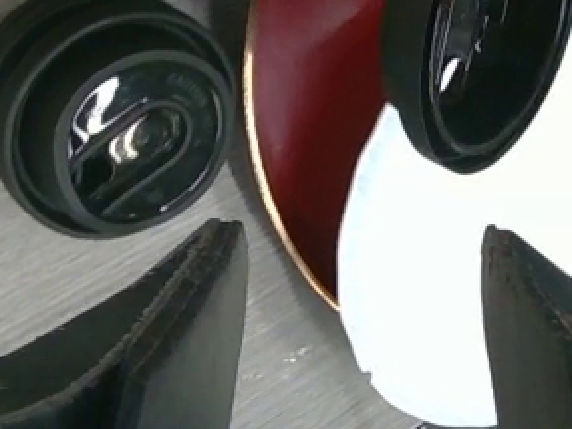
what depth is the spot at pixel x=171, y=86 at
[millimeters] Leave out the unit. 270
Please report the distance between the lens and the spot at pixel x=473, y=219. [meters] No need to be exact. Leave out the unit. 0.37
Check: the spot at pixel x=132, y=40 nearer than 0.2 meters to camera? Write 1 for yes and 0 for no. 0
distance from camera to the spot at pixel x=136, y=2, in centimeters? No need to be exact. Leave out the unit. 27
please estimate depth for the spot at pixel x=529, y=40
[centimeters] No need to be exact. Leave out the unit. 23
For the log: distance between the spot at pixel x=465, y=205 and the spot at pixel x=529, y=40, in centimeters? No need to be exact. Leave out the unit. 15
